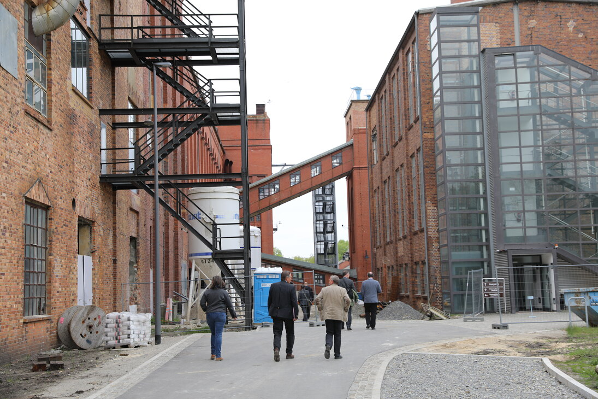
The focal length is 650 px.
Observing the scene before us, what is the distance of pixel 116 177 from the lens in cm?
1925

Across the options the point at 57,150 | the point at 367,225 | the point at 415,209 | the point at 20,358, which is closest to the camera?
the point at 20,358

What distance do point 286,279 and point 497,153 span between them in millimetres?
15261

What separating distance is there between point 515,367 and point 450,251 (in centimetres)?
1574

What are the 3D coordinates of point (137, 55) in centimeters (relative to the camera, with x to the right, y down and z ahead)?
(-501, -446, 2020)

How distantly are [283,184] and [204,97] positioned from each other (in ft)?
88.9

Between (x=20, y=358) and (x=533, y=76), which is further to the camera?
(x=533, y=76)

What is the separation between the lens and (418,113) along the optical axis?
2888 cm

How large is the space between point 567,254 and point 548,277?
1.10 metres

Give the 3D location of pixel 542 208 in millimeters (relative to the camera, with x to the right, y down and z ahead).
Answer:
(9128, 338, 24484)

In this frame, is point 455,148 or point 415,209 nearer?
point 455,148

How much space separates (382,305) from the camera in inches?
1316

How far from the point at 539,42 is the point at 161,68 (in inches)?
620

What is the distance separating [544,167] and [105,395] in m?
20.4

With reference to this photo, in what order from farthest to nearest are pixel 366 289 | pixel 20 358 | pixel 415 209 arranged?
pixel 415 209 > pixel 366 289 > pixel 20 358

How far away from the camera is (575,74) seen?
82.8ft

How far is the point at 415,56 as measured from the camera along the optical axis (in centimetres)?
3002

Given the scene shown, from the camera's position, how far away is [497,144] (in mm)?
25031

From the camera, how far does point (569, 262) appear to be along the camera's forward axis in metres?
24.1

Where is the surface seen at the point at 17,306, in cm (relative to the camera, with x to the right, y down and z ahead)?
(-560, 212, 1295)

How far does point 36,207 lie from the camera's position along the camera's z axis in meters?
14.5

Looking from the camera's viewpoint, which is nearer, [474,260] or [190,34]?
[190,34]

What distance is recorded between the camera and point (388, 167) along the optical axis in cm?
3931
